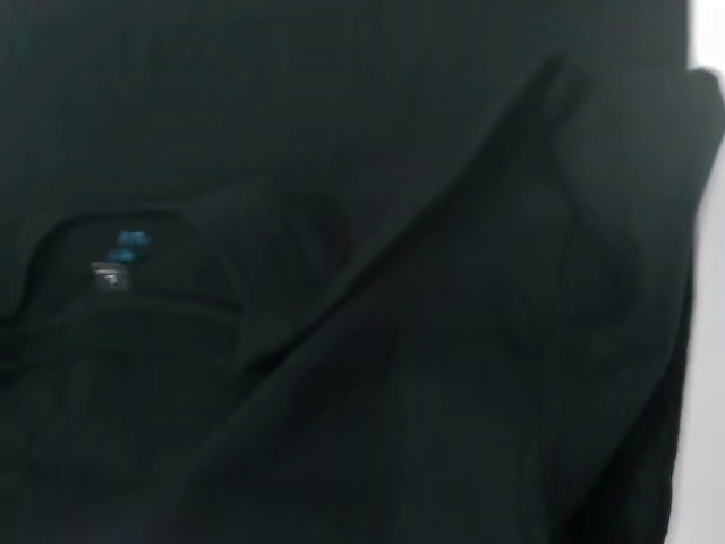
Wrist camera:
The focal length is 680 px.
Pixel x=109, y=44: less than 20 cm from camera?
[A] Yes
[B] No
B
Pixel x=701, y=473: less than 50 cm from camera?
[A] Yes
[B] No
A
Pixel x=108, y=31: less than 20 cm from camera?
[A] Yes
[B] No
B
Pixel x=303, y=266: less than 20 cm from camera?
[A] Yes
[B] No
B
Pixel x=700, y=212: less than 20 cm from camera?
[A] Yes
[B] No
B
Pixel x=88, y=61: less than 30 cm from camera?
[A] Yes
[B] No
B
